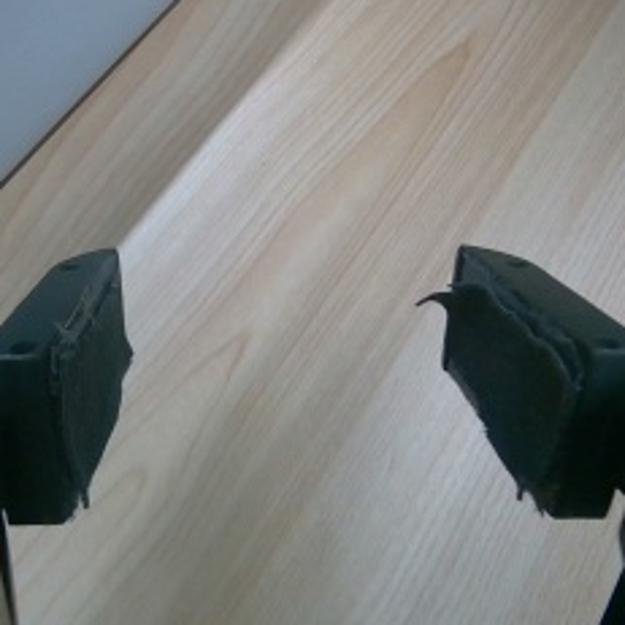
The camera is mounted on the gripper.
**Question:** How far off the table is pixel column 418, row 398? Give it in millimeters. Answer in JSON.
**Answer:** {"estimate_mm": 0}

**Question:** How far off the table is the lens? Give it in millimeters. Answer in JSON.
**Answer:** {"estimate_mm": 173}

